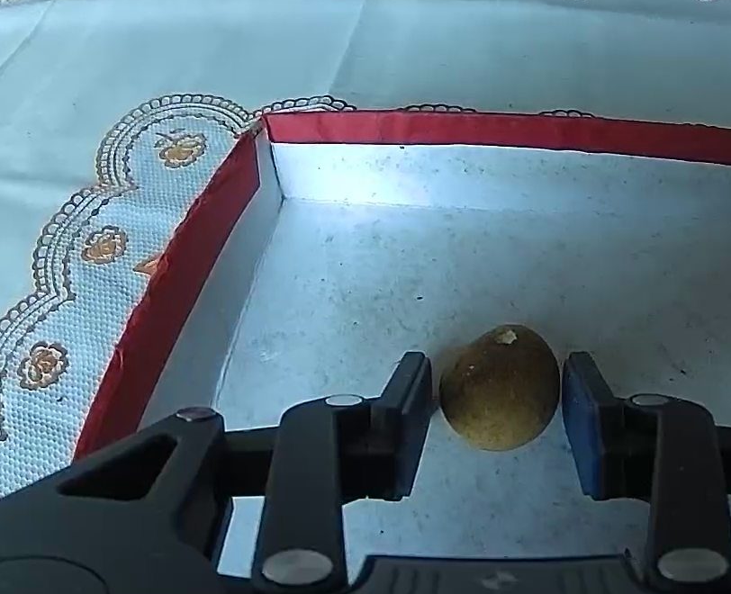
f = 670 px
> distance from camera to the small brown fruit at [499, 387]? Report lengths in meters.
0.146 m
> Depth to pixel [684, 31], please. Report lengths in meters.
0.284 m
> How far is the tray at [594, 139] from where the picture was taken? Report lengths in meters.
0.191 m
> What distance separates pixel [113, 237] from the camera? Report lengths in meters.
0.229 m
